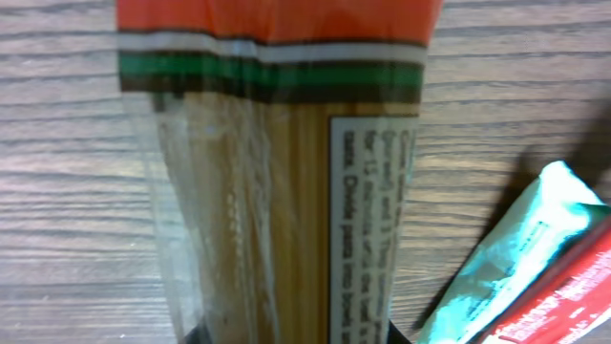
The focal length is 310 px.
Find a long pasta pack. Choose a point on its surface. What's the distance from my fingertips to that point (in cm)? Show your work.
Where the fingertips would meet: at (302, 284), depth: about 9.5 cm
Long pasta pack: at (272, 84), depth: about 11.4 cm
Ahead = object depth - fingertip depth = 11.4 - 9.5 = 1.9 cm
Right of the fingertips: about -1.1 cm
Down from the fingertips: about -6.7 cm
Distance = sqrt(ahead^2 + right^2 + down^2) = sqrt(1.9^2 + (-1.1)^2 + (-6.7)^2) = 7.1 cm
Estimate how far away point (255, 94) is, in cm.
11.6
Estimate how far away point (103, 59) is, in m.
0.11
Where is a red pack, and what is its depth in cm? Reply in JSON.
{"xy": [563, 307], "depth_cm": 13.3}
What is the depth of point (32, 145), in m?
0.12
